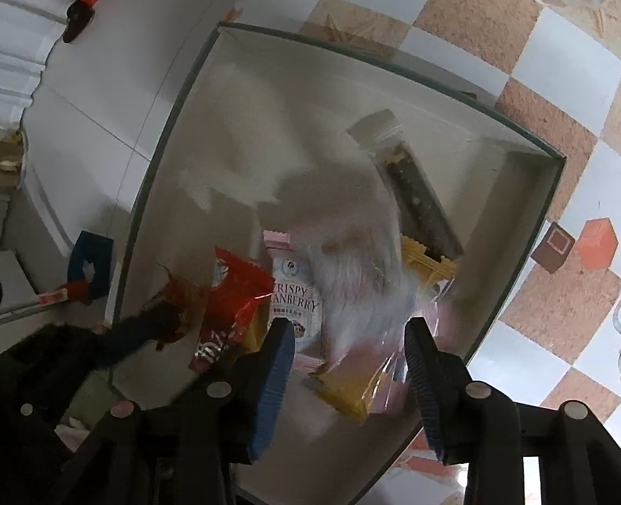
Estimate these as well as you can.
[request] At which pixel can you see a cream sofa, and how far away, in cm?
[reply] no cream sofa in this image
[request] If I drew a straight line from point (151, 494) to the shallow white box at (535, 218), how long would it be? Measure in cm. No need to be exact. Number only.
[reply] 18
